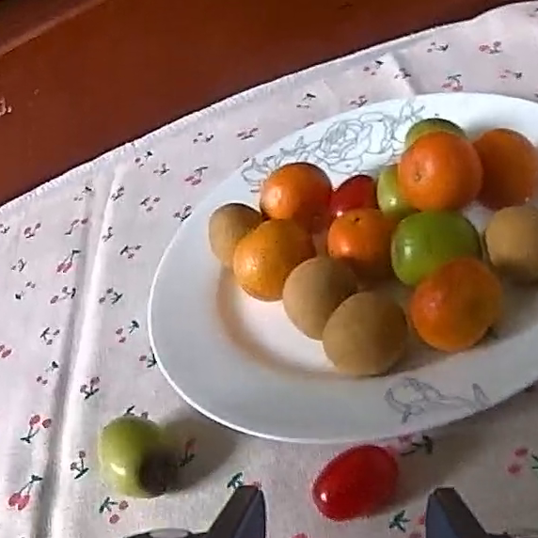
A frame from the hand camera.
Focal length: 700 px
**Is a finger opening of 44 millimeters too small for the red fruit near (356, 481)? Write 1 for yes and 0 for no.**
0

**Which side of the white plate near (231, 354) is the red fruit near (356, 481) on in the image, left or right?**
right

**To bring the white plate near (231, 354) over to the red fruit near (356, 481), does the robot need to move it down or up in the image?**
down

